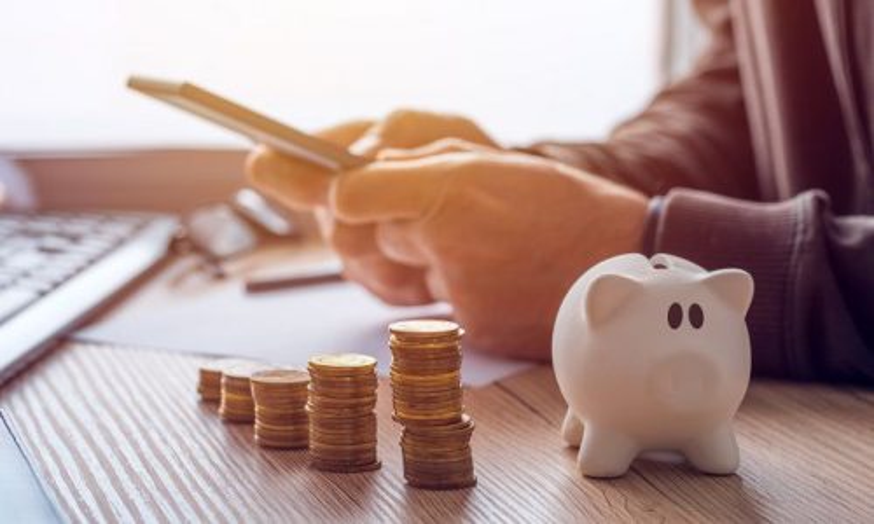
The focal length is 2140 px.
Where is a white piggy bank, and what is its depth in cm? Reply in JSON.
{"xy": [652, 362], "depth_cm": 78.4}
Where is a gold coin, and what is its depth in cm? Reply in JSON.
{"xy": [343, 364], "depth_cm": 80.5}
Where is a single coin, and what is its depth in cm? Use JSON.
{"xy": [423, 329], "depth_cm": 78.8}
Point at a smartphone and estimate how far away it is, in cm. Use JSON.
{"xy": [249, 123], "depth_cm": 95.2}
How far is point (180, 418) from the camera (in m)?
0.89
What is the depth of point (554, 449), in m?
0.84
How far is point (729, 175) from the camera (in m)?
1.24
